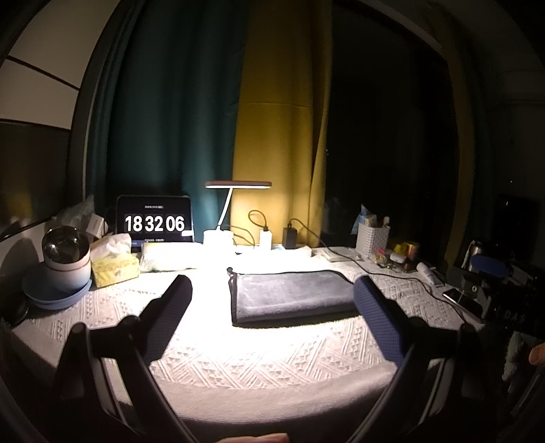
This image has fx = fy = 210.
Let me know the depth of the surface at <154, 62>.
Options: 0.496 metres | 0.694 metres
0.496 metres
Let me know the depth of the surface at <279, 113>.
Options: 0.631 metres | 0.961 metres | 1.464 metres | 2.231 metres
0.631 metres
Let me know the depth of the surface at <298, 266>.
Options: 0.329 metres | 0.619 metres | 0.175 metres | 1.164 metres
0.619 metres
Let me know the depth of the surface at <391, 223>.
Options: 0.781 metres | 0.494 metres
0.781 metres
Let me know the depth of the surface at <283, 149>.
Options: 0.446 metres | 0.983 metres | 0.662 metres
0.662 metres
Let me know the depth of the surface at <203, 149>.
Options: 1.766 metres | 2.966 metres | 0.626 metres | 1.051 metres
0.626 metres
